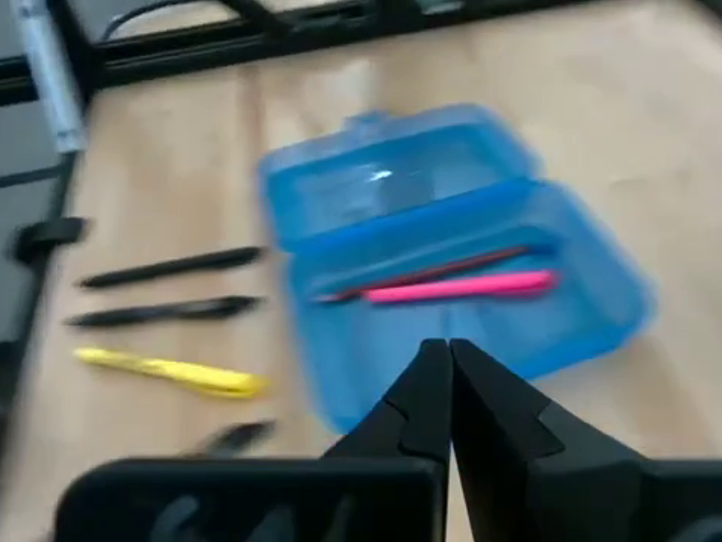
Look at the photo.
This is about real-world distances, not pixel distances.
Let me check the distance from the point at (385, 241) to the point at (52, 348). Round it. Around 0.25 meters.
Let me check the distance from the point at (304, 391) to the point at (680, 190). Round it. Around 0.35 meters.
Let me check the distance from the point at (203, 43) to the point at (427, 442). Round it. Around 0.66 meters.
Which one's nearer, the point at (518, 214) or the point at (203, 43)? The point at (518, 214).
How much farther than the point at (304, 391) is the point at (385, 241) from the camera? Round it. Around 0.05 meters.
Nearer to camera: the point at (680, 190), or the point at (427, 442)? The point at (427, 442).
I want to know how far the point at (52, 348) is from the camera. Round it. Around 0.37 meters.
